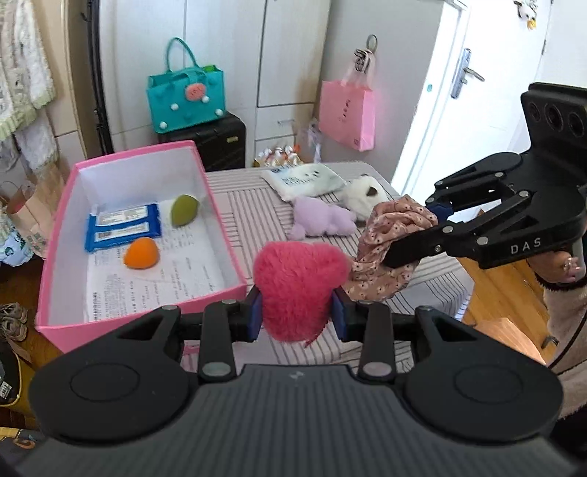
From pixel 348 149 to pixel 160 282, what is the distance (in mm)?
1093

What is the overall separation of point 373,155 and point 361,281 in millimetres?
1028

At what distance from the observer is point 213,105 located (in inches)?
36.98

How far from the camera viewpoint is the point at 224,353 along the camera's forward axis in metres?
0.070

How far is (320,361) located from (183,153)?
356mm

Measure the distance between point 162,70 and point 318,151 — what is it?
34.31 inches

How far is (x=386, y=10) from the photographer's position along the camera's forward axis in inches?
30.83

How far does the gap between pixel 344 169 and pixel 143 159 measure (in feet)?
1.370

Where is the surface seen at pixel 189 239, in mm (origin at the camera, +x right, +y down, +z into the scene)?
(-155, 18, 382)

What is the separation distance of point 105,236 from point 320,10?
1301 millimetres

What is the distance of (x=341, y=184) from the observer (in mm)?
526

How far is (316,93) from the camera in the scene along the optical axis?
4.368 feet

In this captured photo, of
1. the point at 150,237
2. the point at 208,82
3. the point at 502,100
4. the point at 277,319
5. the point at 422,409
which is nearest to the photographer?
the point at 422,409

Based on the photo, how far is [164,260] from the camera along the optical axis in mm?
347

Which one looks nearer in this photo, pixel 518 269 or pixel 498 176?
pixel 498 176

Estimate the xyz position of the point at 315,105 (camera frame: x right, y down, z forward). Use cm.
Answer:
(10.7, -65.2, 136.9)

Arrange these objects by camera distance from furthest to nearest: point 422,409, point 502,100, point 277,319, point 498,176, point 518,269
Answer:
point 518,269
point 502,100
point 498,176
point 277,319
point 422,409

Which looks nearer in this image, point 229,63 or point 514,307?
point 229,63

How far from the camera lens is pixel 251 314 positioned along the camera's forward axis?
0.110 meters

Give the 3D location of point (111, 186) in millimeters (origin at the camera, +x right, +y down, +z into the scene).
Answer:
(-296, -64, 367)

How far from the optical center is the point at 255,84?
1.141 metres

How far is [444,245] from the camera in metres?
0.155

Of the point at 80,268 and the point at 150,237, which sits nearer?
the point at 80,268
